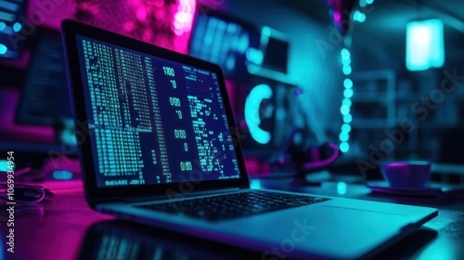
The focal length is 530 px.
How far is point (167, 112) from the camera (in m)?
0.805
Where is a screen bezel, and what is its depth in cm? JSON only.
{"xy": [83, 122], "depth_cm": 69.0}
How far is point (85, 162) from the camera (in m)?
0.678
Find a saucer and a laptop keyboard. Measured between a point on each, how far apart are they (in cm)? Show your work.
Saucer: pixel (405, 190), depth ≈ 92.9 cm
Laptop keyboard: pixel (235, 204), depth ≈ 68.8 cm
Difference in the image plane ≈ 30.2 cm
Depth difference = 92.9 − 68.8 = 24.1 cm
Distance = √(difference in the image plane² + depth difference²) = √(30.2² + 24.1²) = 38.6 cm
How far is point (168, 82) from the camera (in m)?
0.825
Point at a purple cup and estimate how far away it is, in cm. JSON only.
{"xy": [406, 174], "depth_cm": 95.4}
